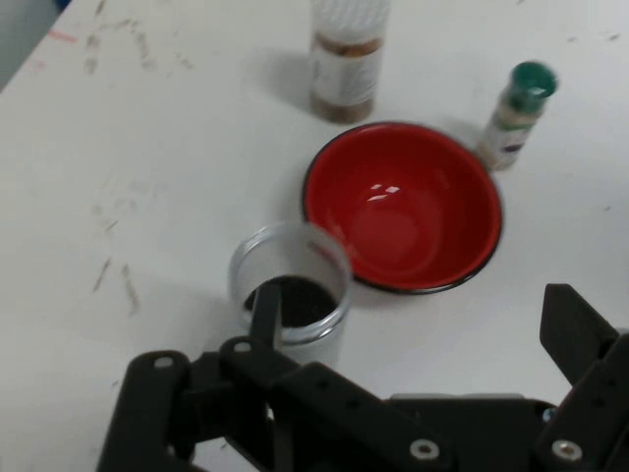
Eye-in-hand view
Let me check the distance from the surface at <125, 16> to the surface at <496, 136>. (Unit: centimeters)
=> 39.0
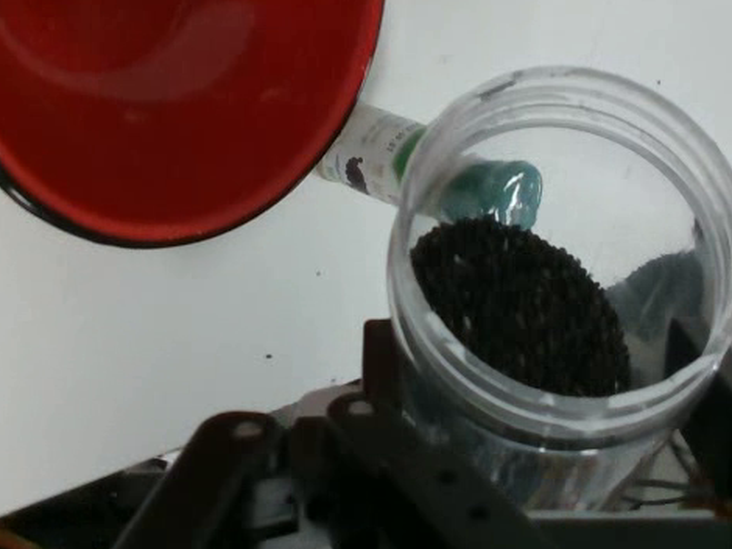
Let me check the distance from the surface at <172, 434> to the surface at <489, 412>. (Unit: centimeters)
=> 27.4
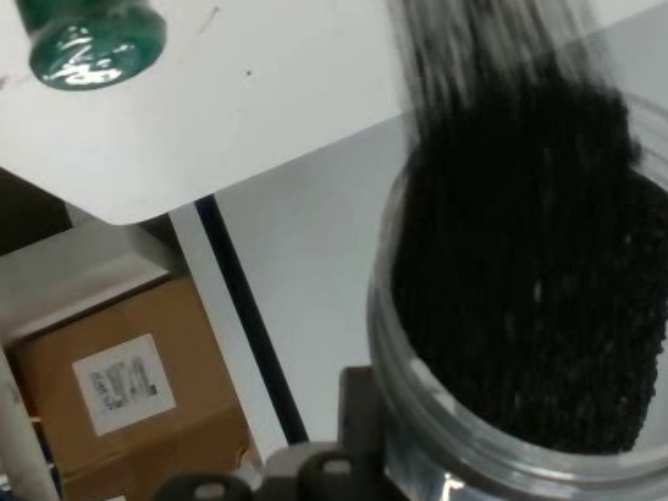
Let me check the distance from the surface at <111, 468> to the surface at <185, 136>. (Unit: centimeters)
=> 69.3
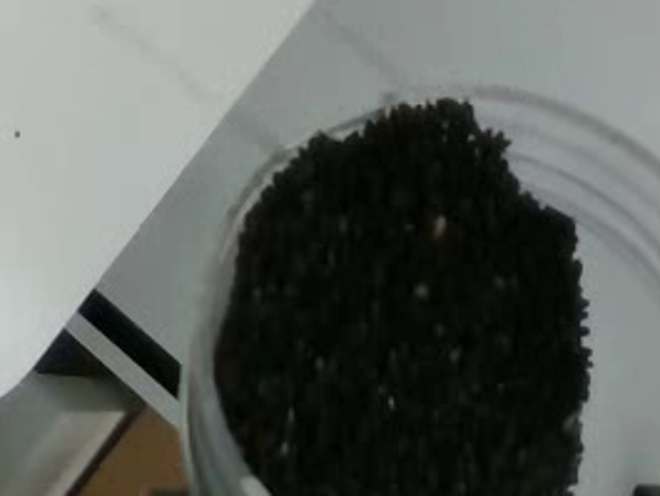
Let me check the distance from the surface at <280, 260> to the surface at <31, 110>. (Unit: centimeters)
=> 41.1
